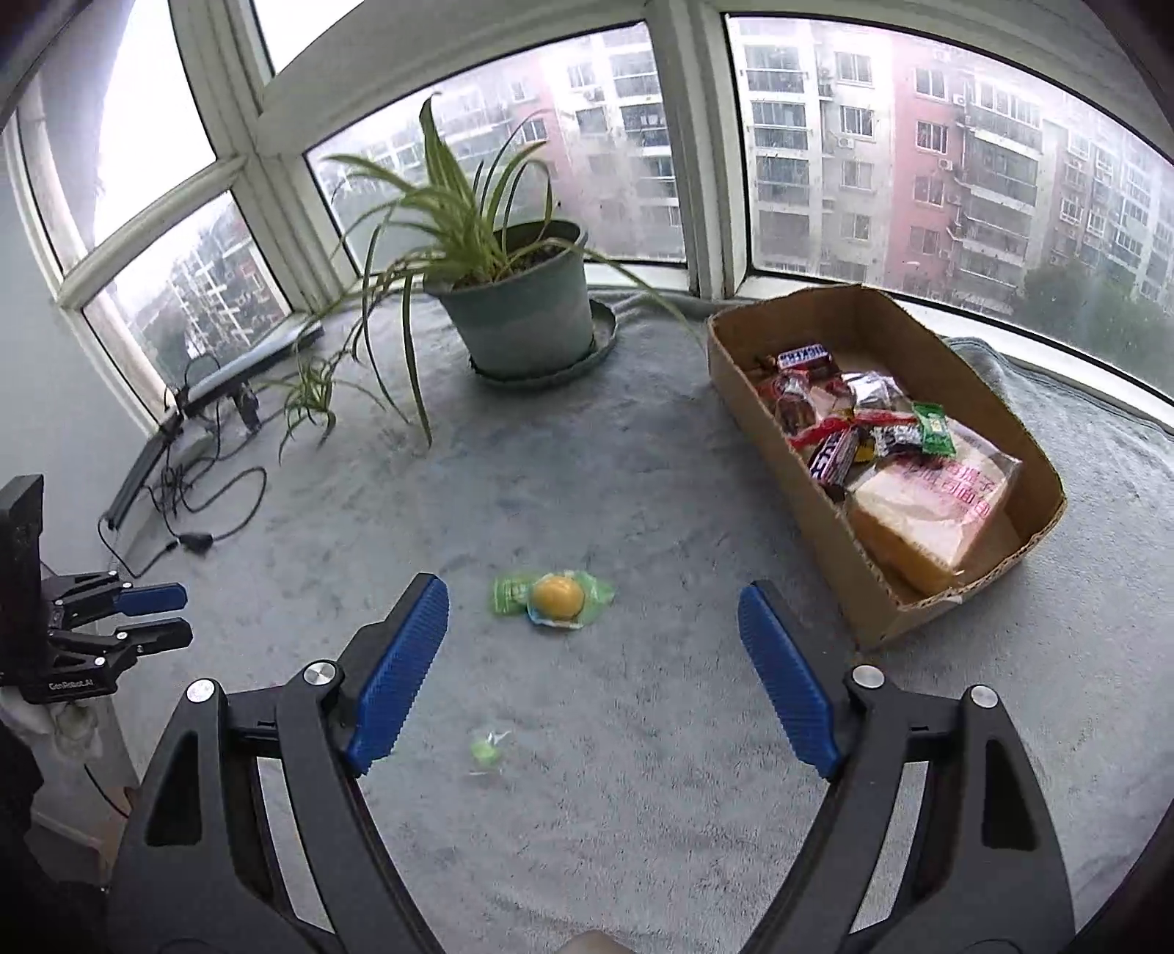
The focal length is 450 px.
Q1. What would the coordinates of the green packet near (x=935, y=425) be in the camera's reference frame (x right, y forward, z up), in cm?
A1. 22.1, 22.6, 2.4

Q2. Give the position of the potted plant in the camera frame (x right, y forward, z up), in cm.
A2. -6.0, 32.6, 13.6

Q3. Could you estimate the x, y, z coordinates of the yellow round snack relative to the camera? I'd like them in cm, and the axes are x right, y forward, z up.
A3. -1.9, 25.4, -7.7

